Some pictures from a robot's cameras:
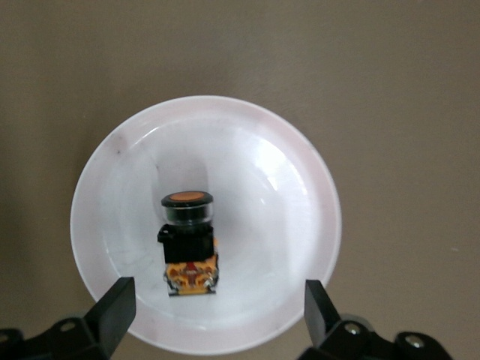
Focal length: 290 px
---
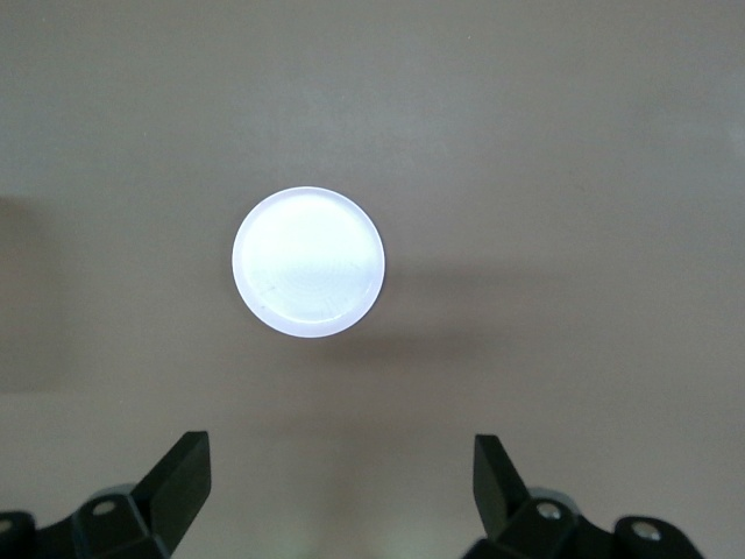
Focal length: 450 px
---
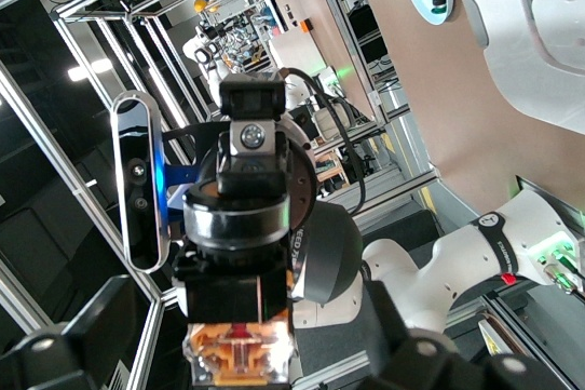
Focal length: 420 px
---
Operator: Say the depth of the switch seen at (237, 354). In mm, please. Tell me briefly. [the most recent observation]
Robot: Roughly 150mm.
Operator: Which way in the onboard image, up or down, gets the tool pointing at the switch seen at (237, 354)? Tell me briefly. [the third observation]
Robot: Direction: down.
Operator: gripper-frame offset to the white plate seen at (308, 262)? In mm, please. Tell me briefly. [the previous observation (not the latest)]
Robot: Should be 67mm to the left, 37mm up and 394mm forward.
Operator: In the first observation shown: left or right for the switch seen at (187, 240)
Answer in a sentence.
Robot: That's left.
